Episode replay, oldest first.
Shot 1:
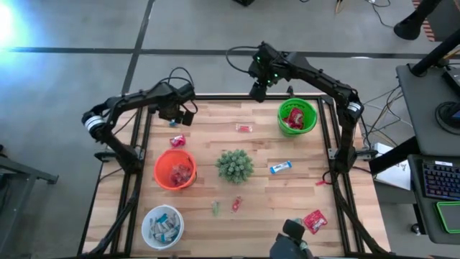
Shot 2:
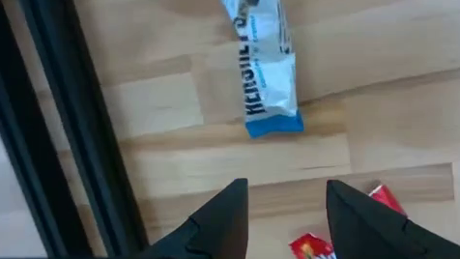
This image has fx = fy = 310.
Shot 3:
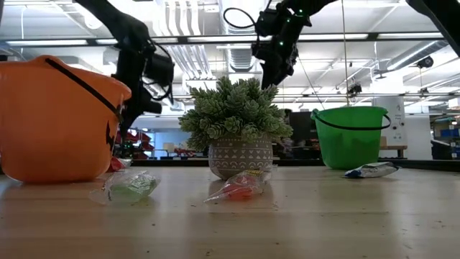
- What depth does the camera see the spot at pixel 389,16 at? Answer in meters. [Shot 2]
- 0.153 m
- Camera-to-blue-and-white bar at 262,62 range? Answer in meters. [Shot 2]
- 0.159 m
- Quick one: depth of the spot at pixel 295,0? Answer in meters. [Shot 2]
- 0.165 m
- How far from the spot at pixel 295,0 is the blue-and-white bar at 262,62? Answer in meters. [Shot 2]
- 0.040 m
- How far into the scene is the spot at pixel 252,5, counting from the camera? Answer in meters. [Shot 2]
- 0.152 m
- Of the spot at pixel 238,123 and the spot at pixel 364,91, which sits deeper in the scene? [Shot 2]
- the spot at pixel 238,123
